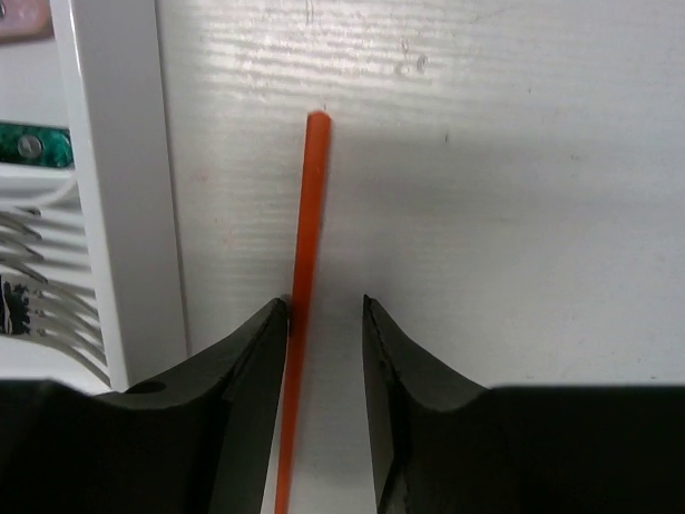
(1) Find the depth of the point at (342, 81). (Unit: meters)
Solution: Somewhere near 0.129 m.
(2) How far is the point at (387, 410) to the point at (401, 267) in meters?
Solution: I get 0.075 m.
(3) Any idea how far the point at (2, 103) is from the point at (486, 216) in meters?
Solution: I get 0.149 m.
(4) Give the 3D distance separating the point at (388, 336) and the point at (342, 81). (Unit: meters)
Solution: Roughly 0.075 m.
